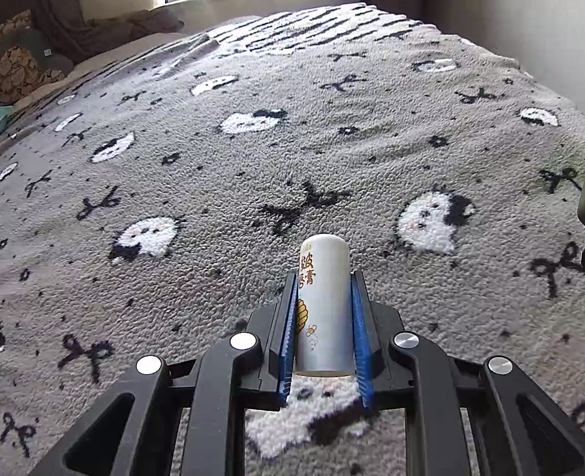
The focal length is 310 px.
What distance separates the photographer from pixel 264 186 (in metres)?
0.348

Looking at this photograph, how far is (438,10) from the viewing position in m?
1.243

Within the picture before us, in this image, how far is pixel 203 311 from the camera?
26.4 cm

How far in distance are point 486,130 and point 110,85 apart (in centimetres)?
91.9

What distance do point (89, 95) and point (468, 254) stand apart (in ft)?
3.193

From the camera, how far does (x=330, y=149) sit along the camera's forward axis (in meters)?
0.377

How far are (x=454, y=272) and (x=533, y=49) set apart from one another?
1.389 metres

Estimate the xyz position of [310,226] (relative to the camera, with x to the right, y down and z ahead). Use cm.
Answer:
(1.7, -1.1, 30.5)

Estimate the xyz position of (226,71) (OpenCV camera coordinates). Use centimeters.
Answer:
(-14.9, -34.6, 58.1)

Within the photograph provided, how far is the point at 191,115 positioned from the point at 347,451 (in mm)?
502

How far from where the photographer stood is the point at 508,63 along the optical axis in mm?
497

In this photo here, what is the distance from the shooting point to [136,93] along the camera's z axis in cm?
60.2

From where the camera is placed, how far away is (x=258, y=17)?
3.229 feet

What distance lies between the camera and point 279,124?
423mm

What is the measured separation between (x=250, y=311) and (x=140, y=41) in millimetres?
1327

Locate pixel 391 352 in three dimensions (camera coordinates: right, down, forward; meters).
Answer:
(0.025, 0.030, 0.074)

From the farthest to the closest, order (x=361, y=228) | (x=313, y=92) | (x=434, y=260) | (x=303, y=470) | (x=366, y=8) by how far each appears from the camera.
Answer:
(x=366, y=8) → (x=313, y=92) → (x=361, y=228) → (x=434, y=260) → (x=303, y=470)

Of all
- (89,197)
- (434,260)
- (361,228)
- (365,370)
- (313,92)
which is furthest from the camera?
(313,92)

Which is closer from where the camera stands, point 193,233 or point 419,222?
point 419,222

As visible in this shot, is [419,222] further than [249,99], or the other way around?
[249,99]

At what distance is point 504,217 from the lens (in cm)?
27.3

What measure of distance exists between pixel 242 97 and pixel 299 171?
0.753 feet
